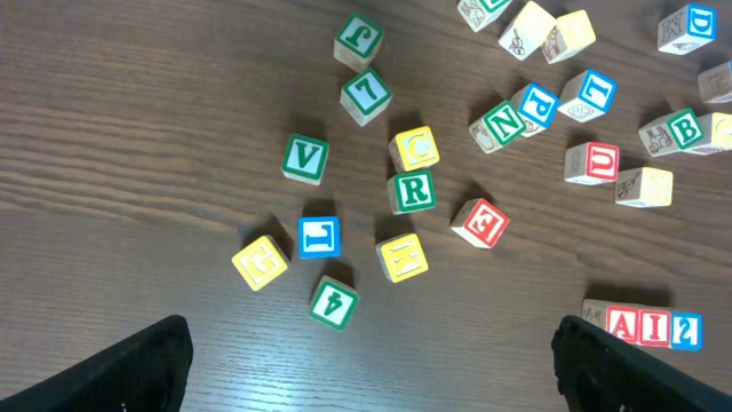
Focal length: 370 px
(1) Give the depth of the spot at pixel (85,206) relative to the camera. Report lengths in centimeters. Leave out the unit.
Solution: 28.6
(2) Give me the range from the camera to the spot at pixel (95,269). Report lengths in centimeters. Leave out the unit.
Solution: 28.4
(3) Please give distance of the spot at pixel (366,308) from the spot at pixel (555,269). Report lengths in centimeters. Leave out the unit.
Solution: 17.4
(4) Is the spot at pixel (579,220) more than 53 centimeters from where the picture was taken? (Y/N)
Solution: N
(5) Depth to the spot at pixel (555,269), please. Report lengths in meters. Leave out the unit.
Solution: 0.333
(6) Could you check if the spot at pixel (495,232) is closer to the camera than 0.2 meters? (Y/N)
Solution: N
